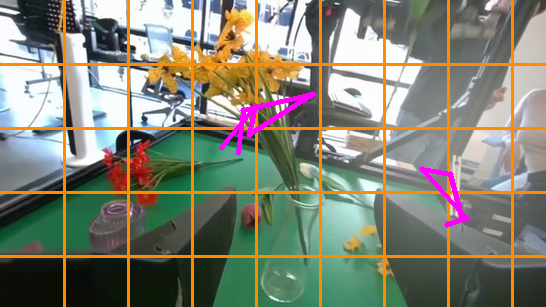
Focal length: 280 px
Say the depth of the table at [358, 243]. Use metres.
0.470
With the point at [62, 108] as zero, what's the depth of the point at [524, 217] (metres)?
-2.274
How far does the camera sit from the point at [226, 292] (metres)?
0.345
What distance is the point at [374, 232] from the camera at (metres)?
0.480
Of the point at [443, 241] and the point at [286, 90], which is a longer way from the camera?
point at [286, 90]
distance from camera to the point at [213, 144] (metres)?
0.750
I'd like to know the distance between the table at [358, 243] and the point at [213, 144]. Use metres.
0.455
